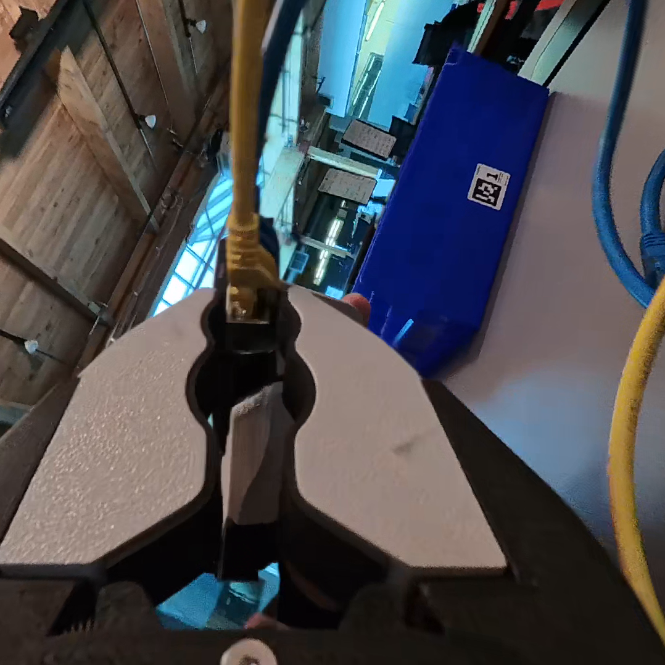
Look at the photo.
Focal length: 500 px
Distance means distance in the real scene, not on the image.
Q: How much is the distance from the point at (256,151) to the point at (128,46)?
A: 517.7 cm
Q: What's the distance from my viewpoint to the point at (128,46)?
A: 420.1 cm
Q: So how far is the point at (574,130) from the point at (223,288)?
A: 36.6 cm
